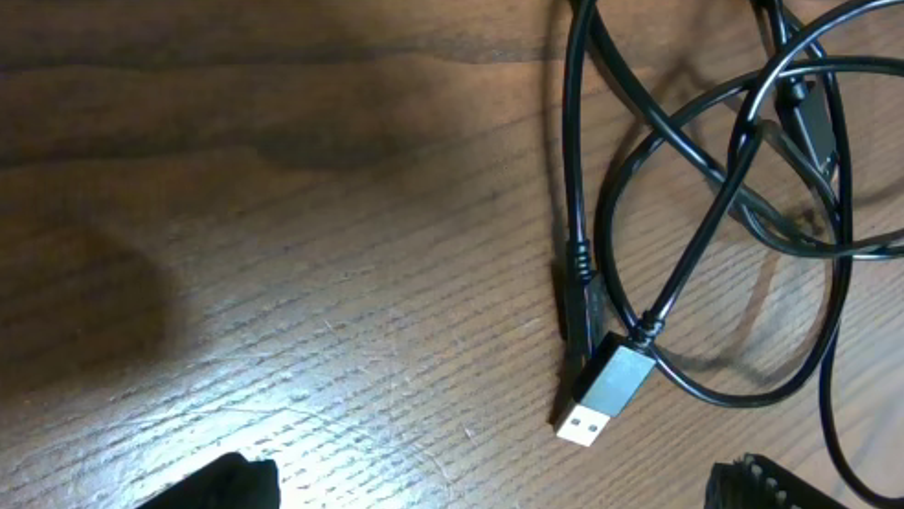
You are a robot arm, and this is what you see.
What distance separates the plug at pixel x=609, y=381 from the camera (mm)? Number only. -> 165
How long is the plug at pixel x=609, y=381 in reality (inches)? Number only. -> 1.3
